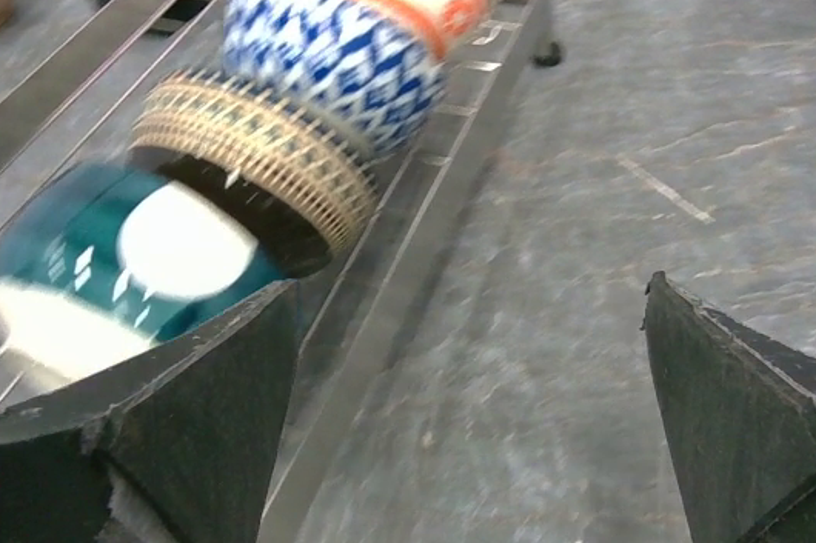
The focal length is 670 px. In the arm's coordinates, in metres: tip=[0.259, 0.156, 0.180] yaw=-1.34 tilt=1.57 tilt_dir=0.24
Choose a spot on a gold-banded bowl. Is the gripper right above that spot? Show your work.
Gold-banded bowl: pixel (253, 148)
Going straight down, the gripper lands at: (531, 512)
Offset right in the picture ≈ -0.091 m
Offset up in the picture ≈ 0.099 m
Picture right, in the arm's axes = (cos(yaw), sin(yaw)) = (cos(-1.34), sin(-1.34)) = (0.229, -0.973)
Picture up, in the arm's axes = (-sin(yaw), cos(yaw)) = (0.973, 0.229)
Move = offset right * picture right + offset up * picture up = -0.091 * (0.229, -0.973) + 0.099 * (0.973, 0.229) = (0.075, 0.111) m
New position = tip + move = (0.259, 0.156) + (0.075, 0.111) = (0.334, 0.267) m
Distance to move = sqrt(0.075^2 + 0.111^2) = 0.134 m
Lined up (within 0.02 m)? 0.134 >= 0.02, so no
